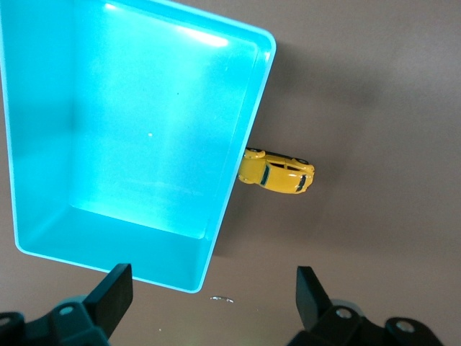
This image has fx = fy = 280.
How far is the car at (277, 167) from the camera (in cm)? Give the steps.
True size: about 5.0 cm
Edges: (272, 190), (280, 155)
Size in the image = sqrt((280 - 272)^2 + (190 - 155)^2) = 36 px
Depth = focal length * true size / size in the image = 280 * 5.0 / 36 = 38.9 cm
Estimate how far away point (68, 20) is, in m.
0.316
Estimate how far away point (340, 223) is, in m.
0.431
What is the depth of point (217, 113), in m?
0.367
